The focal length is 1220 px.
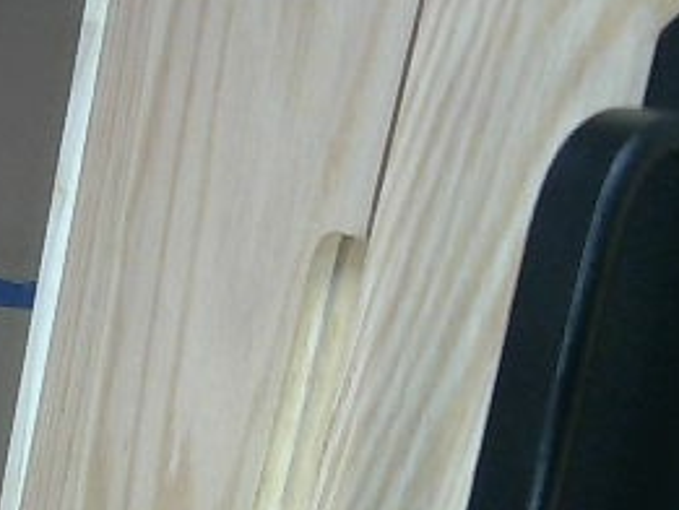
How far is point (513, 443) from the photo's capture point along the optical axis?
0.627ft

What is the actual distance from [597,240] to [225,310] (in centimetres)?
14.5

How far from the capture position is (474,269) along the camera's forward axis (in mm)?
244

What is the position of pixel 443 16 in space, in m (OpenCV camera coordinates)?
(0.021, -0.049, 0.259)

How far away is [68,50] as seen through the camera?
39.4 cm

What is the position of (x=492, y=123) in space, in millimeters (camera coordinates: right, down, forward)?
(29, -25, 245)

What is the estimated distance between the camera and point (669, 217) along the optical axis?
0.193 metres

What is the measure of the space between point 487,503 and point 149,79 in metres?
0.201

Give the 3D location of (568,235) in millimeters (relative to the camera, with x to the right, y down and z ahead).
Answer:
(34, -3, 188)

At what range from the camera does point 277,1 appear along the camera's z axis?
307 millimetres

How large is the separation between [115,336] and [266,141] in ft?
0.287

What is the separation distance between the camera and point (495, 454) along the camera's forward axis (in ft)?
0.637

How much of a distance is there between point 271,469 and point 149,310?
74 millimetres

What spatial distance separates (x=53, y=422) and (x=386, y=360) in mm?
162

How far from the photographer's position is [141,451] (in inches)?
13.33

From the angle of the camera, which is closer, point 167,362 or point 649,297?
point 649,297

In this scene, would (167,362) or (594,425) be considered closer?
(594,425)

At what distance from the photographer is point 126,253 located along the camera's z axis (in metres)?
0.357

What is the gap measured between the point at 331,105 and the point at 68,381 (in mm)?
144

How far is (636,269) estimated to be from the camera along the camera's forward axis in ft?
0.622
